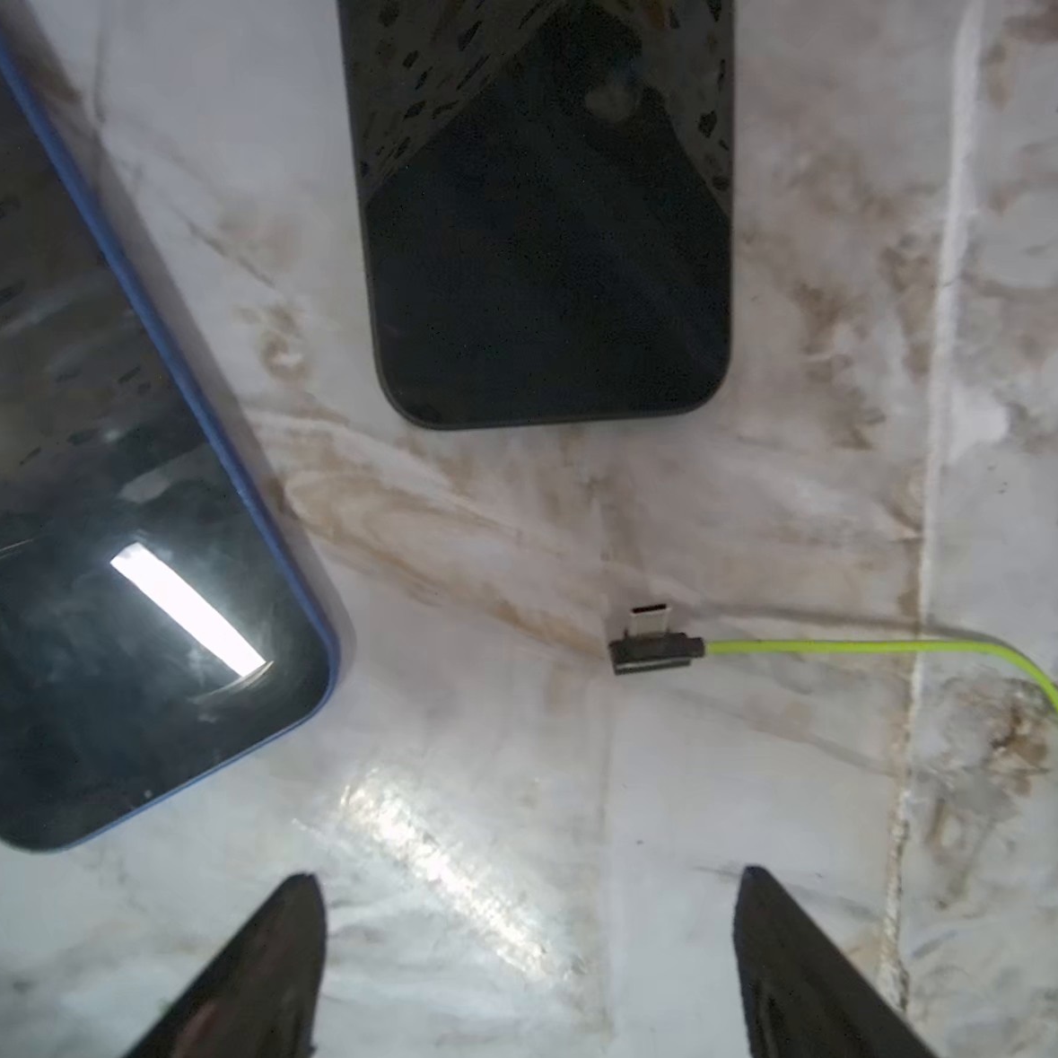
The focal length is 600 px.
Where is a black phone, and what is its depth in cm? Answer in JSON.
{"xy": [538, 118], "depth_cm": 10.9}
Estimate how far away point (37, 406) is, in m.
0.101
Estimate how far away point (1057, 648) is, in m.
0.159
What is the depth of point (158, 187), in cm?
10.6
